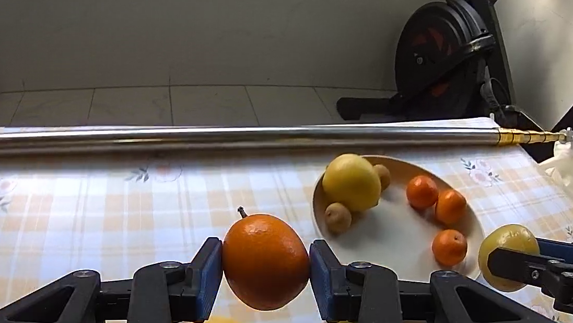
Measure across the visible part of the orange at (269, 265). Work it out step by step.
Real size ≈ 3.4 cm
Edge pixels: (224, 240), (305, 286)
Apparent size = √((305 − 224)² + (286 − 240)²) = 93 px
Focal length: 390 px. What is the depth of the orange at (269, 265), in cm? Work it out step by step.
Depth = focal length × real size / apparent size = 390 × 3.4 / 93 = 14.3 cm
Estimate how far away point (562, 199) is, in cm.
48.4
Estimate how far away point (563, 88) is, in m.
1.010
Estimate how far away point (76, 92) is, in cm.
135.9
